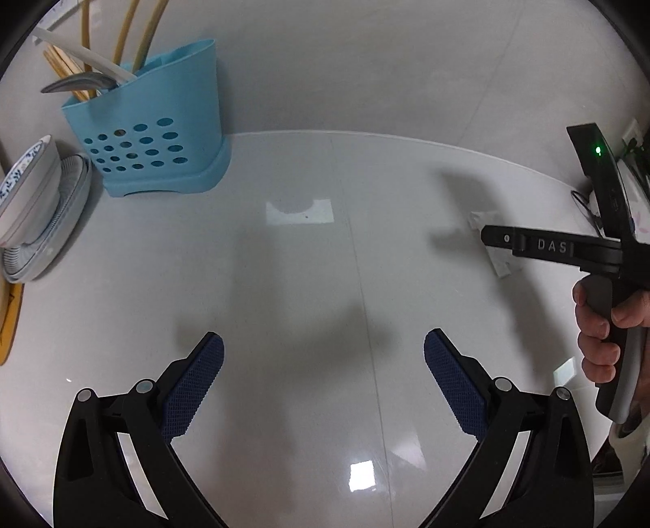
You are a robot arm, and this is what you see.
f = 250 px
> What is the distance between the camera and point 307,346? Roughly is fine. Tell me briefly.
Approximately 7 in.
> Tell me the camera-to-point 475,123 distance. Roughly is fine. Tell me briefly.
Roughly 10 in.
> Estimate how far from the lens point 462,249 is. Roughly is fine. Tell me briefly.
About 9 in from the camera.
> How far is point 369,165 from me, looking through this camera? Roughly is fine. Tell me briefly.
10 in or so.
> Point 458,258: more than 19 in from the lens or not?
no
